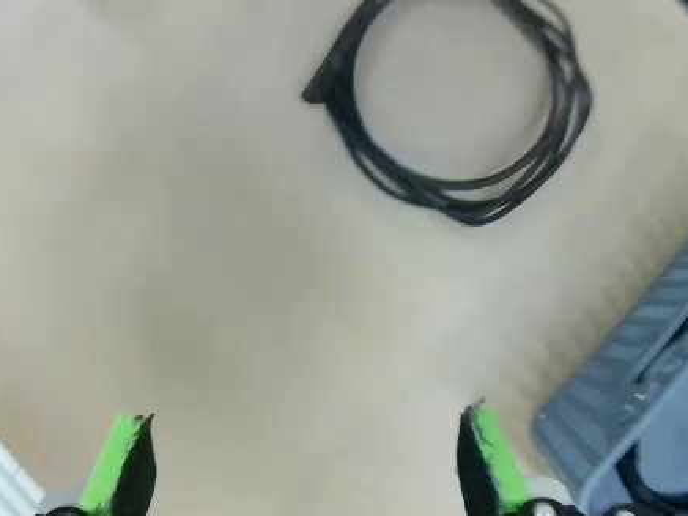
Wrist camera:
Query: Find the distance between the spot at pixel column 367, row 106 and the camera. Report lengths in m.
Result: 0.356 m.
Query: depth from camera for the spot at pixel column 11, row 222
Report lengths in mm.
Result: 361 mm.
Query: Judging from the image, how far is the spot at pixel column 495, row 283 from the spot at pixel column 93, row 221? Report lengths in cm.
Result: 26.8 cm.
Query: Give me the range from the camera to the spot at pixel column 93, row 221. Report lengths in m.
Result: 0.360 m.
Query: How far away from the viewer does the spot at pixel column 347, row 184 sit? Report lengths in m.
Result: 0.356 m.
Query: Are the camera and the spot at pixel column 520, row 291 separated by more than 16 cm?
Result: Yes.
